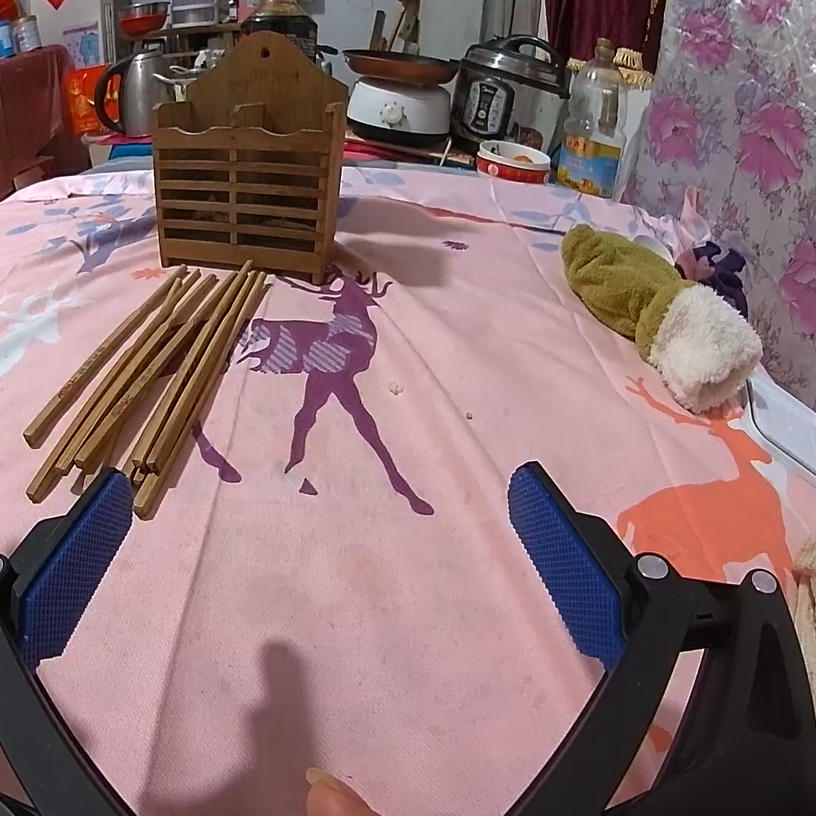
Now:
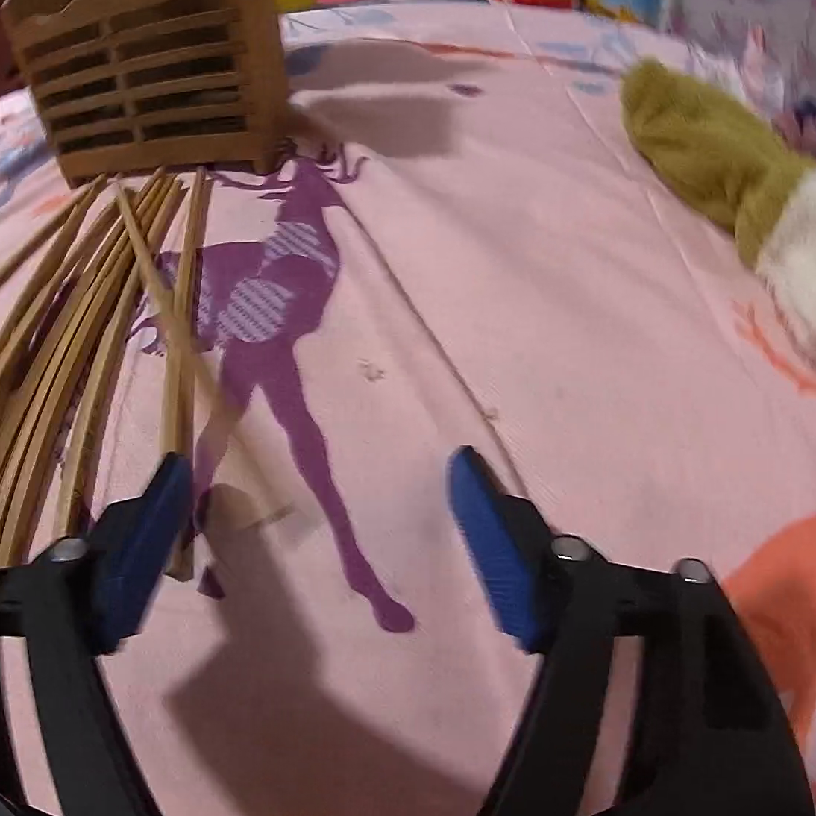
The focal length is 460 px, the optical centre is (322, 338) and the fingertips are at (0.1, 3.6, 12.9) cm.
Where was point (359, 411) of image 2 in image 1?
[393, 408]
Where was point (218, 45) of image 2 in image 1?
[309, 190]
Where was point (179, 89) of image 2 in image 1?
[272, 213]
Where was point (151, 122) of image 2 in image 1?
[246, 231]
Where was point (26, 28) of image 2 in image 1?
[167, 135]
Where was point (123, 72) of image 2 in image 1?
[235, 191]
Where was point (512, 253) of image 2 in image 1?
[478, 345]
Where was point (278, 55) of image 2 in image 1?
[336, 204]
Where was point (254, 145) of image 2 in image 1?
[316, 263]
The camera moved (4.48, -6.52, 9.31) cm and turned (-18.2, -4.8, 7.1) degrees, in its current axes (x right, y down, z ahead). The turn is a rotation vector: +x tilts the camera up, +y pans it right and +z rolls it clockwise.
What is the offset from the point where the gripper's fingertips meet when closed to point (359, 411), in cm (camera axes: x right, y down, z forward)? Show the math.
Match in image 1: (393, 408)
Lens distortion: small
Corrected for the turn = (393, 408) rotated by (18.2, 4.8, -7.1) degrees = (433, 249)
Parallax in y = 249 − 411 = -162 px
Pixels from centre = 249 − 338 = -89 px
Depth = (focal length × move down − pixels from centre × move ahead) ÷ parallax = (460 × (-6.52) − (-89) × 9.31) ÷ (-162) = (-2999.2 − (-828.59)) ÷ (-162) = -2170.61 ÷ (-162) = 13.4 cm
Right of the camera = (x − centre x) × depth ÷ focal length = (359 − 322) × 13.4 ÷ 460 = 1.1 cm
Down from the camera = (y − centre y) × depth ÷ focal length = (411 − 338) × 13.4 ÷ 460 = 2.1 cm
Offset = (right, down, depth) − fingertips = (1.1, 2.1, 13.4) − (0.1, 3.6, 12.9) = (1.0, -1.5, 0.5) cm
Is that point where the fingertips would close? maybe
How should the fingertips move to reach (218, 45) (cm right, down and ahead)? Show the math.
Match in image 1: (309, 190)
Lens distortion: too large to triangulate
Estimated depth ≈ 18.0 cm
Right of the camera ≈ -4.9 cm
Down from the camera ≈ -13.7 cm
Offset = (right, down, depth) − fingertips = (-4.9, -13.7, 18.0) − (0.1, 3.6, 12.9) = (-5.0, -17.3, 5.1) cm
Is that point where the fingertips would close? no
